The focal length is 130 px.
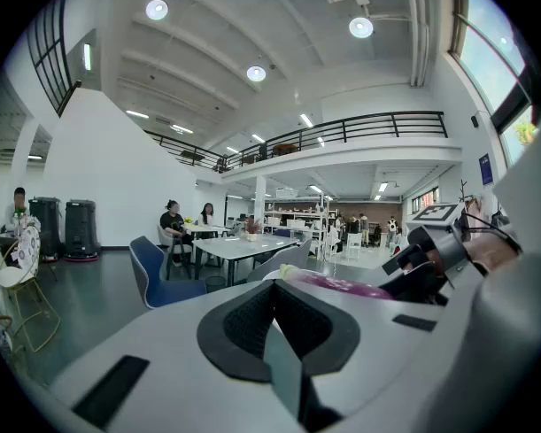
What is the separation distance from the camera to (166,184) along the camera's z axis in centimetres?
290.8

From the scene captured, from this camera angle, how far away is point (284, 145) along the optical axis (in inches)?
162.73

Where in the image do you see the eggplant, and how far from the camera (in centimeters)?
(340, 282), 12.9 centimeters

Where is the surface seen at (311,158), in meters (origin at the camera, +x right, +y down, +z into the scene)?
(1.039, -1.498, 3.191)

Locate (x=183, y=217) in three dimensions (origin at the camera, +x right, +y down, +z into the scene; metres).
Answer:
(-2.345, 0.028, 3.276)

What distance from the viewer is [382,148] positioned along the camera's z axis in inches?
87.01

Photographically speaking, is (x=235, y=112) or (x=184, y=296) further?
(x=235, y=112)

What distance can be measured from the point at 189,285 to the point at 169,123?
8.500 meters

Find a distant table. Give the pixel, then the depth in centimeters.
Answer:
(207,228), 214.0 centimeters

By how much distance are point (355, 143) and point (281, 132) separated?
4.943 m

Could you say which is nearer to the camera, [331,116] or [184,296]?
[184,296]

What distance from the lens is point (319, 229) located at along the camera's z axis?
3217 millimetres

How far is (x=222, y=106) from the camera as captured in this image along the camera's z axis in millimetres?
5132

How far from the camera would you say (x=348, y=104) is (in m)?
2.819

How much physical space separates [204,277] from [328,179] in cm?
499.5

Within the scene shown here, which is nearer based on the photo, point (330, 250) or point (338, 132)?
point (338, 132)

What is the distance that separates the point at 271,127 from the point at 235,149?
3.174 m

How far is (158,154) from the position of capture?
266.2cm

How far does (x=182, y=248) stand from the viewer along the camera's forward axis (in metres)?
1.687
